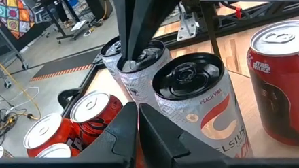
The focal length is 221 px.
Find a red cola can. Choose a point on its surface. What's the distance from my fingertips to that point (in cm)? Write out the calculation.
Where the fingertips would meet: at (137, 112), depth ~ 11.0 cm
Red cola can: at (291, 78), depth ~ 18.5 cm
Forward = object depth - fingertip depth = 18.5 - 11.0 = 7.5 cm
Right of the fingertips ~ 13.8 cm
Down from the fingertips ~ -1.5 cm
Total distance = sqrt(forward**2 + right**2 + down**2) = sqrt(7.5**2 + 13.8**2 + (-1.5)**2) = 15.8 cm
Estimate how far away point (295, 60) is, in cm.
17.8
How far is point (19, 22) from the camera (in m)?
5.307
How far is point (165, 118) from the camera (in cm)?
8.6
